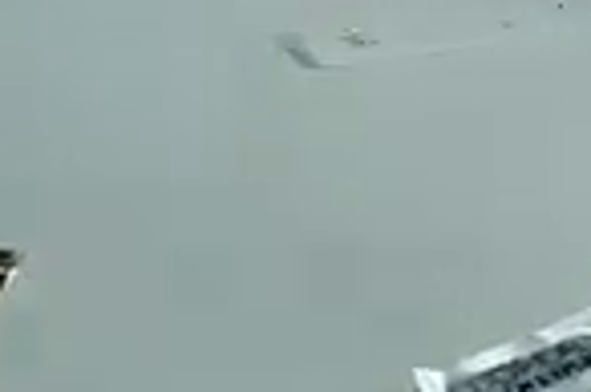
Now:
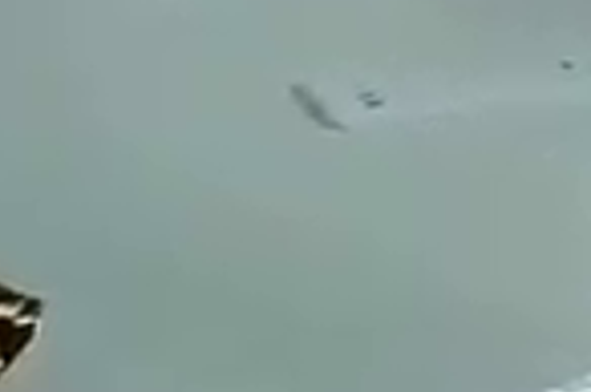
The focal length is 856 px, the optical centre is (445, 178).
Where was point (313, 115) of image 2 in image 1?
[297, 60]
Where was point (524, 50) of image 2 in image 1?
out of view
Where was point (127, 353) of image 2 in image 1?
[99, 302]
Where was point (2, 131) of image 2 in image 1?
out of view
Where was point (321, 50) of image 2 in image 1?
out of view
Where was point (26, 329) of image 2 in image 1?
out of view
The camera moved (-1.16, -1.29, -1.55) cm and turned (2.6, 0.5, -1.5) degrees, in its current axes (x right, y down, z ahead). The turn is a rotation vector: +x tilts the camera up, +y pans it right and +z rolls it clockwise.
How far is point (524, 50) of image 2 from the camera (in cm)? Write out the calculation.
Match in image 1: out of view, so can't triangulate
Depth by eye ≈ 71.9 cm
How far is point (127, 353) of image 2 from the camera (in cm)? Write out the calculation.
Match in image 1: (99, 302)
Lens distortion: too large to triangulate
Depth by eye ≈ 34.9 cm
